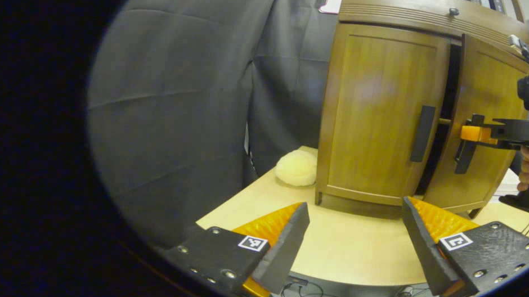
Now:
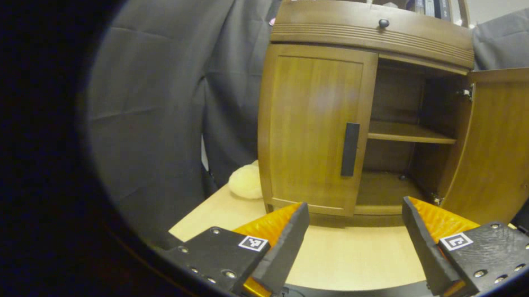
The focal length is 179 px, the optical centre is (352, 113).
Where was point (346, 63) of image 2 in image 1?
[419, 47]
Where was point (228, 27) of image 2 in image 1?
[276, 13]
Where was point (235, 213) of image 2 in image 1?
[279, 201]
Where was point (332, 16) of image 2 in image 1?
[401, 1]
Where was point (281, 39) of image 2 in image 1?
[351, 19]
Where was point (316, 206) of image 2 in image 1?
[374, 194]
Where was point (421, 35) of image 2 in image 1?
[486, 26]
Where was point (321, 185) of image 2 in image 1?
[384, 171]
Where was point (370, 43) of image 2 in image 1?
[441, 29]
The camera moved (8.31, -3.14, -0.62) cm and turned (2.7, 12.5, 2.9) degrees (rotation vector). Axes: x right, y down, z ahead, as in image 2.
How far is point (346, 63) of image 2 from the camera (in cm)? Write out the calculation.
Same point in image 1: (419, 47)
Lens distortion: too large to triangulate
Estimated depth ≈ 43.9 cm
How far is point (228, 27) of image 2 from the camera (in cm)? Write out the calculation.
Same point in image 1: (276, 13)
Lens distortion: too large to triangulate
Estimated depth ≈ 81.4 cm
